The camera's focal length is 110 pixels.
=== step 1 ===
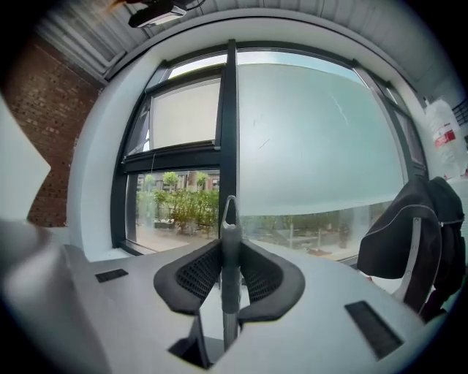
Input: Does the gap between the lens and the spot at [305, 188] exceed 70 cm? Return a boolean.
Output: False
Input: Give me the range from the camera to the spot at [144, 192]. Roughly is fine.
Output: Roughly 71 cm
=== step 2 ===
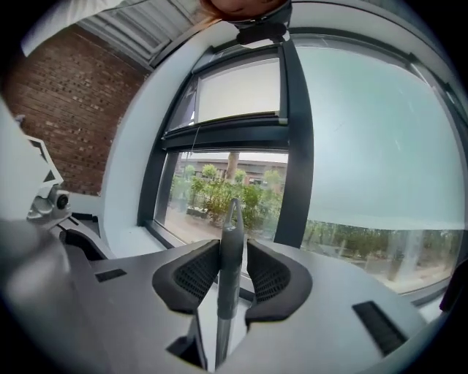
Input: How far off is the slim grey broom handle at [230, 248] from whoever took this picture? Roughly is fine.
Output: Roughly 10 cm
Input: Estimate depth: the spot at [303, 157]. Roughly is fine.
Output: Roughly 29 cm
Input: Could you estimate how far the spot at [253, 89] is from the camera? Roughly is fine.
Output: Roughly 56 cm
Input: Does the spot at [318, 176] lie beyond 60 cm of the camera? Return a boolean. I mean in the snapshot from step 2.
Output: False
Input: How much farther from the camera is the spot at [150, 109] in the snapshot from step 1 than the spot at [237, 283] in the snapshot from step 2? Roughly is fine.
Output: 74 cm
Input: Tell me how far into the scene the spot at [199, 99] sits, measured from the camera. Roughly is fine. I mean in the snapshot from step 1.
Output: Roughly 74 cm
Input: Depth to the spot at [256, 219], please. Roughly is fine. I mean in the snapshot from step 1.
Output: Roughly 58 cm
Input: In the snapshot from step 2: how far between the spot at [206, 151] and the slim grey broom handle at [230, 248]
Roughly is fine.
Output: Roughly 59 cm
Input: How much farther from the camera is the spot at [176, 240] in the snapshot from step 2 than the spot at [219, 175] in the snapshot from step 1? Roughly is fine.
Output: 9 cm
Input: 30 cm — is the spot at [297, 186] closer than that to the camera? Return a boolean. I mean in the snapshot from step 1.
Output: False
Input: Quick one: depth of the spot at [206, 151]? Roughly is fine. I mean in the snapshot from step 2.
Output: Roughly 61 cm
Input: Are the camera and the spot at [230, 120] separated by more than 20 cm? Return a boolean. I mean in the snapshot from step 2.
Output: True
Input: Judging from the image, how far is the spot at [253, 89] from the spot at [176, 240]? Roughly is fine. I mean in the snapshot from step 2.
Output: Roughly 105 cm
